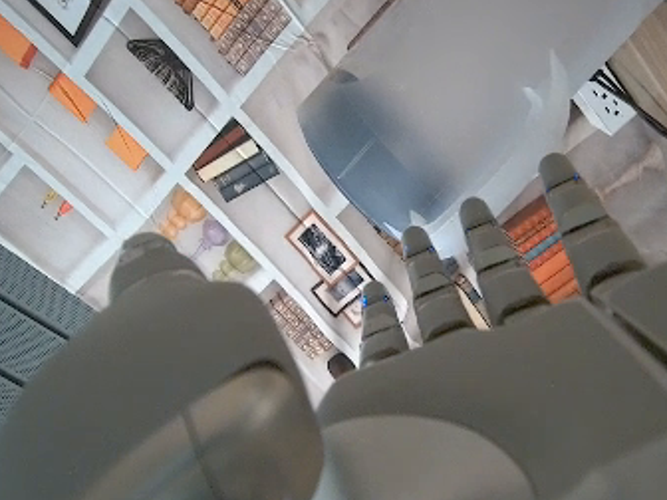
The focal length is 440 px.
distance camera to the cup located at (517, 34) - 265 millimeters.
distance camera to the surface at (378, 86) - 295 millimeters.
distance camera to the surface at (503, 161) - 283 millimeters.
distance camera to the surface at (34, 141) - 718 millimeters.
